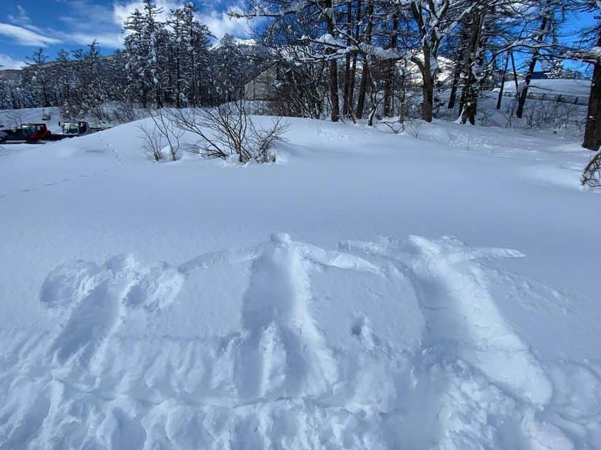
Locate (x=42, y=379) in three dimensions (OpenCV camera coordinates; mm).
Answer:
(-1221, 726, 1418)

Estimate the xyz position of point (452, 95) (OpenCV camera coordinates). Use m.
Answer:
(8.06, -6.99, 16.05)

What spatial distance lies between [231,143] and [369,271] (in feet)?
14.6

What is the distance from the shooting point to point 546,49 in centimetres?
1016

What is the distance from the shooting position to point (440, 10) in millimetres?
8020

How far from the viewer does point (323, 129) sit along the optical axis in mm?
7942

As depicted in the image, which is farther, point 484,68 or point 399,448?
point 484,68

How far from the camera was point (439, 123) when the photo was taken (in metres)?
9.89

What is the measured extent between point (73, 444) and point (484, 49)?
1498 cm

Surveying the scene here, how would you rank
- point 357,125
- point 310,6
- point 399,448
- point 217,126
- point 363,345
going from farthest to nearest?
point 310,6
point 357,125
point 217,126
point 363,345
point 399,448

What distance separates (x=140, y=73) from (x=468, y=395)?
35624mm

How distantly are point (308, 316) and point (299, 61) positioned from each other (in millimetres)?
10329

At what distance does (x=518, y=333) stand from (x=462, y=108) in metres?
13.9

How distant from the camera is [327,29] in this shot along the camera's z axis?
10.8m

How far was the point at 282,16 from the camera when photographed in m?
10.1

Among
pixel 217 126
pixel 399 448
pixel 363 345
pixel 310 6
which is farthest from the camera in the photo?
pixel 310 6

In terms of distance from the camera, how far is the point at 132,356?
1.51 metres

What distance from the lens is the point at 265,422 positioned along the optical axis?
131cm

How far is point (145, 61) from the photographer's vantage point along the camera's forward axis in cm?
2855

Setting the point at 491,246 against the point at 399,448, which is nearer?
the point at 399,448

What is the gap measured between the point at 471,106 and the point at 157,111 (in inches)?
497

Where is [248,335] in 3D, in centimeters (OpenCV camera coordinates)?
(-28, 57, 161)

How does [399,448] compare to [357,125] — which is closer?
[399,448]
